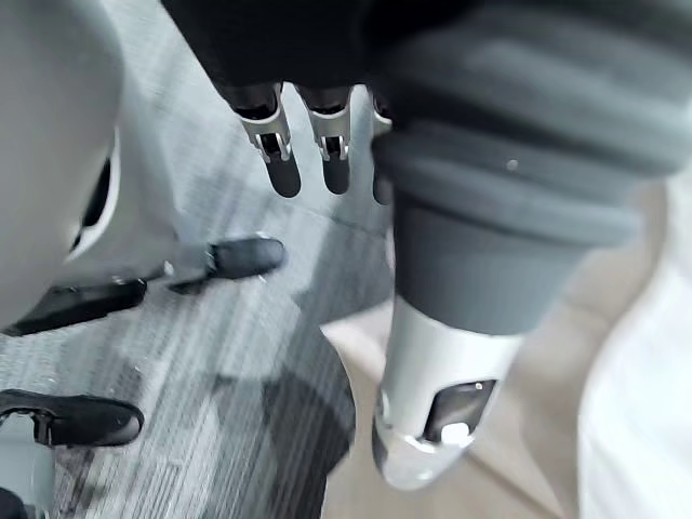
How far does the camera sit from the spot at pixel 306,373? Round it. Estimated at 23 in.
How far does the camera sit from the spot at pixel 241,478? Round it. Estimated at 22 in.
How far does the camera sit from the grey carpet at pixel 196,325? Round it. Estimated at 21 in.
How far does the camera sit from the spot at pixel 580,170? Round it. Estimated at 2 in.
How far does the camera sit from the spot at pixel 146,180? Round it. Estimated at 7 in.
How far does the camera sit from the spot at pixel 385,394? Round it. Estimated at 3 in.
